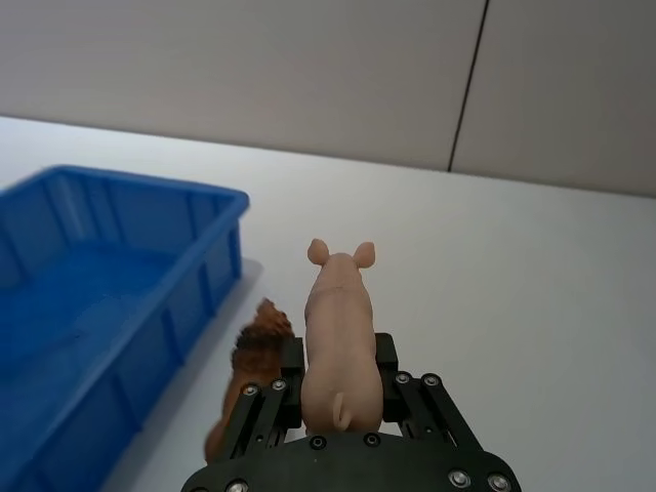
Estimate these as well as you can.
Point [140, 117] is further than the pink pig doll at [338, 318] by how much in cm? Roughly is fine. Reply in plain English.
Answer: Subtracting the depth of the pink pig doll at [338, 318] from that of point [140, 117] gives 44 cm.
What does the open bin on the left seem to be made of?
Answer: It seems to be made of plastic.
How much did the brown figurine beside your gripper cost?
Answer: I can't tell its price from the photo.
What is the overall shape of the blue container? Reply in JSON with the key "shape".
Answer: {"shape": "rectangular"}
I want the one farther from the camera, point [600, 392] or point [89, 412]. Reply in plain English.
Answer: Comparing how far point [600, 392] and point [89, 412] are from the camera, the farther is point [600, 392].
